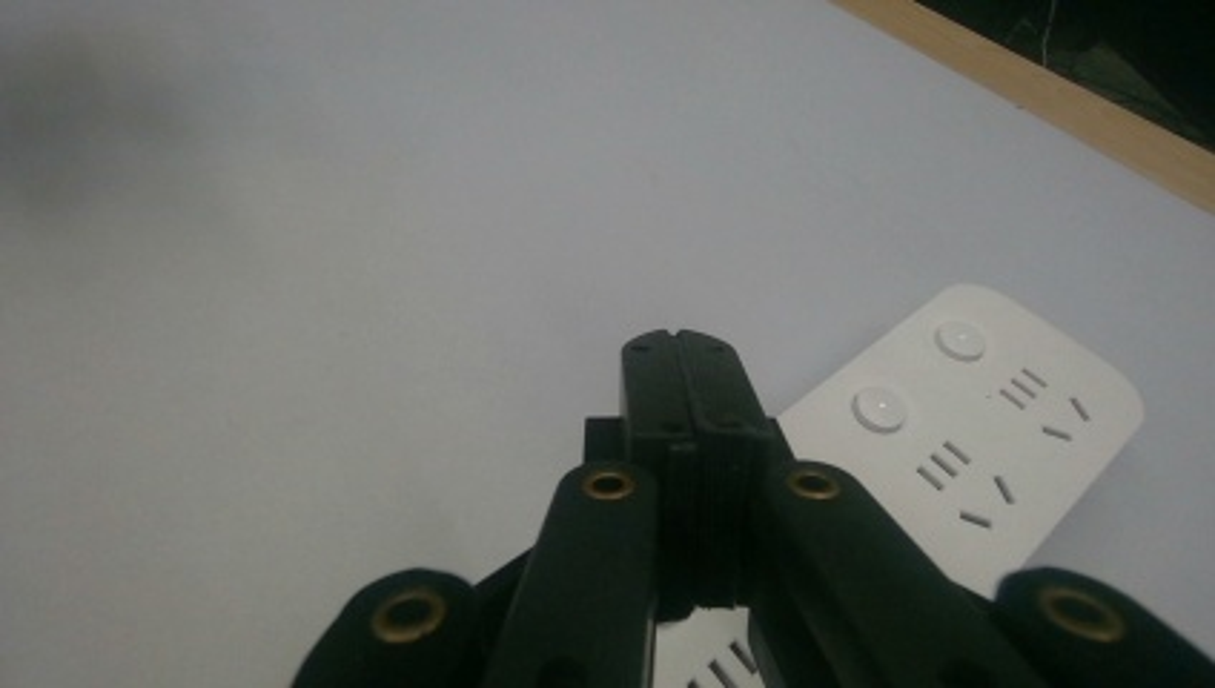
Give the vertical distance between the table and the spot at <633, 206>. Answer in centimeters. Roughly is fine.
0

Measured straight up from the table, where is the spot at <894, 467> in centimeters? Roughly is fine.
3

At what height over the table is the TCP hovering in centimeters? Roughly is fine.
9

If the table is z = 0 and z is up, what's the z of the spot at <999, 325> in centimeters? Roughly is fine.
3

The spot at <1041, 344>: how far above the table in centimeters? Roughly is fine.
3

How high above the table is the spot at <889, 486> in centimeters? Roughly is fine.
3

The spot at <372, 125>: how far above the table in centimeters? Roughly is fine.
0

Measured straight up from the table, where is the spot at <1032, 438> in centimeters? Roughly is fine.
3

